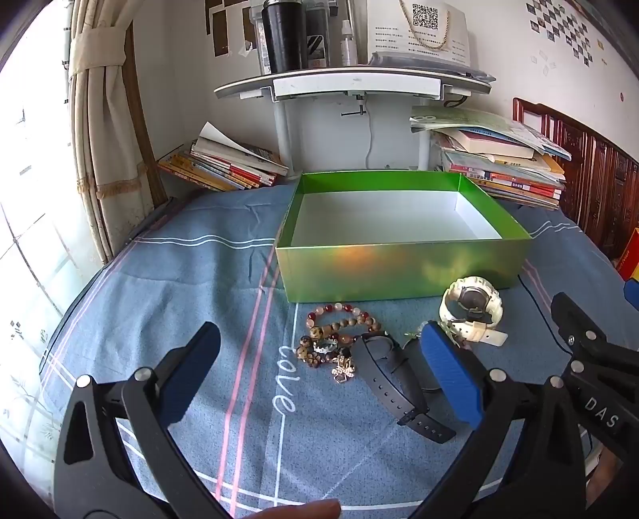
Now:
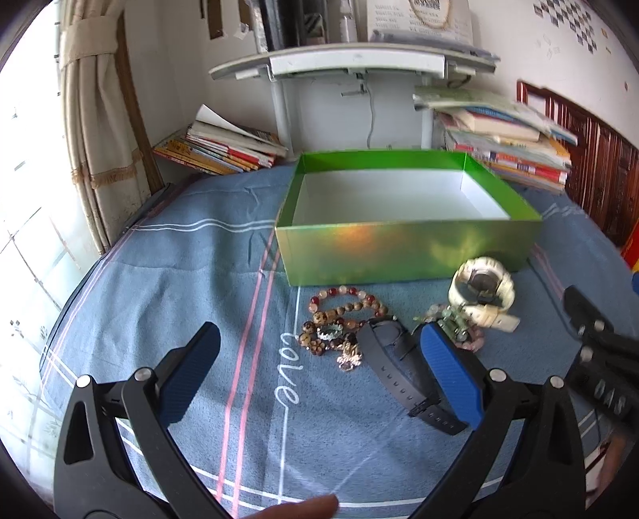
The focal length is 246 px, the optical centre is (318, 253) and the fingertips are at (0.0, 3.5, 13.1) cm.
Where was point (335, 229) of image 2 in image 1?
[333, 250]
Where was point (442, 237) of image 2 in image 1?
[434, 257]
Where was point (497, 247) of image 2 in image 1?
[487, 266]
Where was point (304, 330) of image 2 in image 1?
[301, 344]
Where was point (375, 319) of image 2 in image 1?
[368, 334]
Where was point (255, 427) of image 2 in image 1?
[253, 433]
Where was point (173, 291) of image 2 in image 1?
[176, 304]
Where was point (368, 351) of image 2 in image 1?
[360, 364]
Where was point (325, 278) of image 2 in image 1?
[322, 296]
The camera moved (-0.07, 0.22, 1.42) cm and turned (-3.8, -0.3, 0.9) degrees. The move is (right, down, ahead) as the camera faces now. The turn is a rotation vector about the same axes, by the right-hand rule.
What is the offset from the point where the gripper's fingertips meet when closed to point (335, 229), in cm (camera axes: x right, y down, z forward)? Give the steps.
Same point in image 1: (333, 250)
Lens distortion: small
With the camera's turn undone = (333, 250) rotated by (3.8, 0.3, -0.9) degrees = (334, 233)
Shift in y = 233 − 229 = 4 px, too small to triangulate
Estimated depth ≈ 20.0 cm
Right of the camera = (x − centre x) × depth ÷ focal length = (335 − 318) × 20.0 ÷ 246 = 1.4 cm
Down from the camera = (y − centre y) × depth ÷ focal length = (229 − 253) × 20.0 ÷ 246 = -2.0 cm
From the fingertips = (right, down, depth) − fingertips = (1.4, -2.0, 20.0) − (0.0, 3.5, 13.1) = (1.4, -5.5, 6.9) cm
Between the fingers? no
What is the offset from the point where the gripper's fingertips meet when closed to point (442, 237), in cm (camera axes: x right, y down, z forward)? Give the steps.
Same point in image 1: (434, 257)
Lens distortion: small
With the camera's turn undone = (434, 257) rotated by (3.8, 0.3, -0.9) degrees = (436, 239)
Shift in x = 436 − 442 = -6 px, too small to triangulate
Estimated depth ≈ 19.9 cm
Right of the camera ≈ 11.0 cm
Down from the camera ≈ -1.4 cm
From the fingertips = (right, down, depth) − fingertips = (11.0, -1.4, 19.9) − (0.0, 3.5, 13.1) = (11.0, -4.9, 6.8) cm
Between the fingers? no
